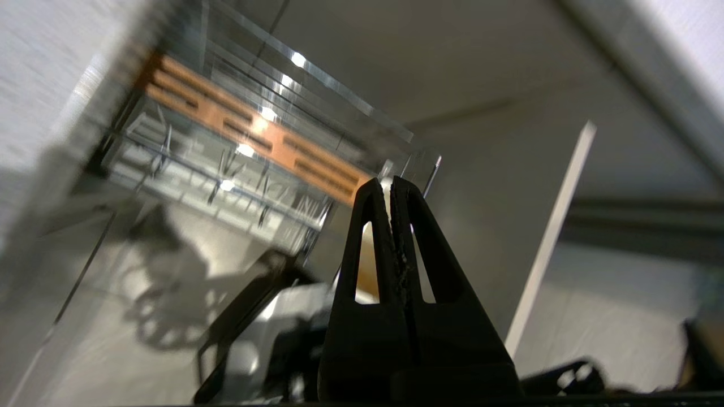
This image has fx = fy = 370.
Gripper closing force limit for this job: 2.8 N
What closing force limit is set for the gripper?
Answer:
2.8 N
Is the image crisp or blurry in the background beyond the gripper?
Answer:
Blurry
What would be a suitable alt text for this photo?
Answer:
A tilted wrist-camera view of a black gripper in front of an open dishwasher-like rack.
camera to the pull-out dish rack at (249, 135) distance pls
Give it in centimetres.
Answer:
45.1
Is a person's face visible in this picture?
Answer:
No, there is no face in view.
